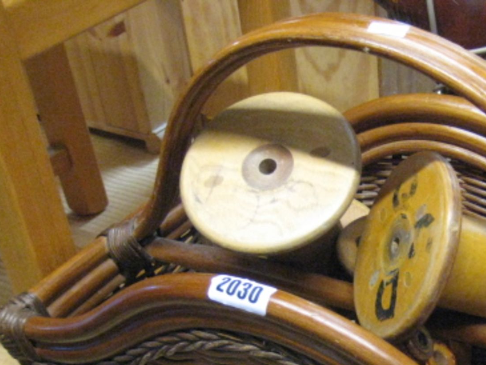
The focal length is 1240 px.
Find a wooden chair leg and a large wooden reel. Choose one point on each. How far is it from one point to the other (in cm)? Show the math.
Wooden chair leg: pixel (67, 128), depth ≈ 131.1 cm
Large wooden reel: pixel (473, 265), depth ≈ 79.4 cm
Gap in the image plane ≈ 43.5 cm
Depth gap = 131.1 − 79.4 = 51.7 cm
Straight-line distance = √(gap in the image plane² + depth gap²) = √(43.5² + 51.7²) = 67.6 cm
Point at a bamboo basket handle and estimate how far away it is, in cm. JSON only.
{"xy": [453, 78], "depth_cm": 72.6}
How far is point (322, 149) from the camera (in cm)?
80.7
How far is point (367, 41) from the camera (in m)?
0.733
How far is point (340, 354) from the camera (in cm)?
70.9
